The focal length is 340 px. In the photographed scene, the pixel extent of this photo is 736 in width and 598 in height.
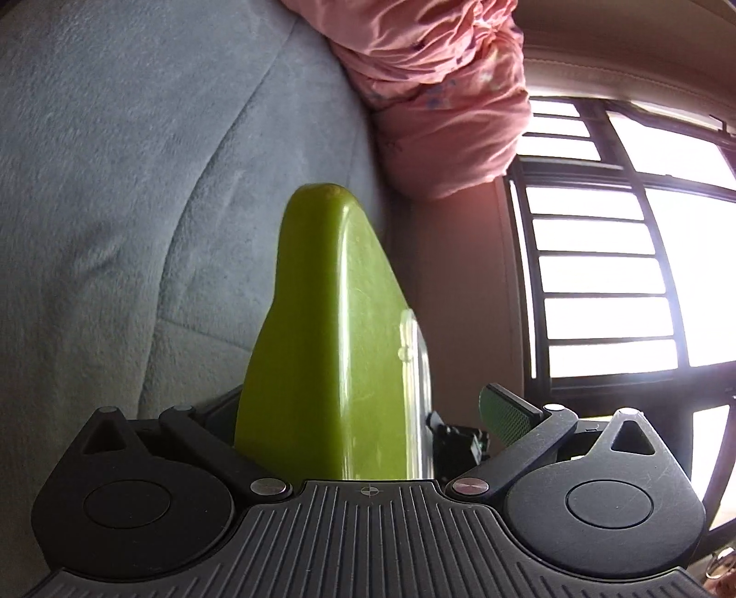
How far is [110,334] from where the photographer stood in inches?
6.23

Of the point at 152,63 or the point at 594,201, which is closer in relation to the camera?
the point at 152,63

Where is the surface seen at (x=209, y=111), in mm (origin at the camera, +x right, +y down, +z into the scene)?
(-132, -165, 233)

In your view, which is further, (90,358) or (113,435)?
(90,358)

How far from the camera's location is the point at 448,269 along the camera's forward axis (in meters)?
0.847

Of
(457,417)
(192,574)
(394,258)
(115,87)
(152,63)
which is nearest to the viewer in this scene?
(192,574)

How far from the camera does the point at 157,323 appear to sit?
197 millimetres

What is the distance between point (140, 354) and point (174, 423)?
0.132 metres

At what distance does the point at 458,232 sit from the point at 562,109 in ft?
2.833

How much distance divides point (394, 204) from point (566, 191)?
0.606 metres

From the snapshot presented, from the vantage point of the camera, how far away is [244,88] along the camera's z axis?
27.9cm

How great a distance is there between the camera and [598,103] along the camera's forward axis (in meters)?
1.058

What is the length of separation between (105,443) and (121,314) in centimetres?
12.3

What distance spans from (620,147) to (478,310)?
39.14 inches

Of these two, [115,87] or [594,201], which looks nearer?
[115,87]

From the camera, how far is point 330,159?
0.519m

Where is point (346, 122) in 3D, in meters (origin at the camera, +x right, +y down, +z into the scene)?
(-0.041, -0.354, 0.587)

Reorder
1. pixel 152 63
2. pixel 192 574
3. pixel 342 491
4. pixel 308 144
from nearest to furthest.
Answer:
1. pixel 192 574
2. pixel 342 491
3. pixel 152 63
4. pixel 308 144

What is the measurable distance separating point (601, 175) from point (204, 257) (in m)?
1.271

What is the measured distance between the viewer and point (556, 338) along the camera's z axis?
84.6 cm

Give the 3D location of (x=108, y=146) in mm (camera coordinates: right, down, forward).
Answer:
(-153, -96, 144)

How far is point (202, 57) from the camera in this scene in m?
0.207

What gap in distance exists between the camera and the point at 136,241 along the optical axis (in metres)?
0.177
